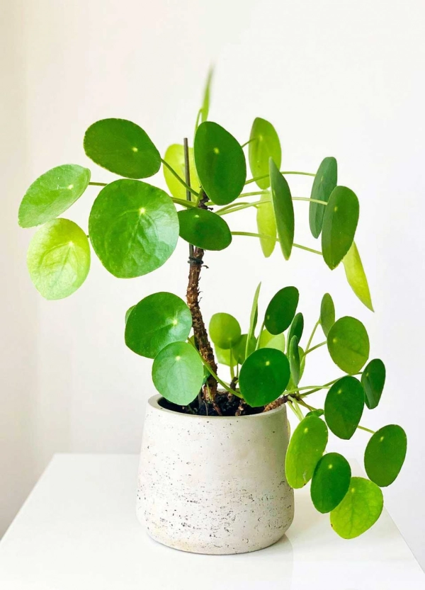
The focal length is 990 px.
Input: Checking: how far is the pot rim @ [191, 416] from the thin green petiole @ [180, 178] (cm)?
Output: ~22 cm
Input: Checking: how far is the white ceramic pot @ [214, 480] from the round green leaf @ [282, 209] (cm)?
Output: ~26 cm
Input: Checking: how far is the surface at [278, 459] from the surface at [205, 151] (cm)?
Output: ~30 cm
